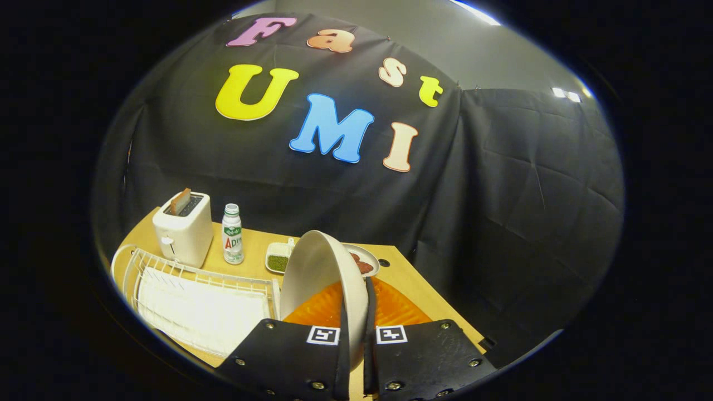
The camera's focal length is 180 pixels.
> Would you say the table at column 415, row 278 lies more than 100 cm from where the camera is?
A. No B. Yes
A
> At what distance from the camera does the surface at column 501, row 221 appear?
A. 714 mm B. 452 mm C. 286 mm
A
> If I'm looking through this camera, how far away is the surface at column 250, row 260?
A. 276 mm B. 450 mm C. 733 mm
B
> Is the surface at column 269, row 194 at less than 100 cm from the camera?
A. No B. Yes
B
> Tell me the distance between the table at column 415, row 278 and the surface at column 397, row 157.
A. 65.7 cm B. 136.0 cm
A
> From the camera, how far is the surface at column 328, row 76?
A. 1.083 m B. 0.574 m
B
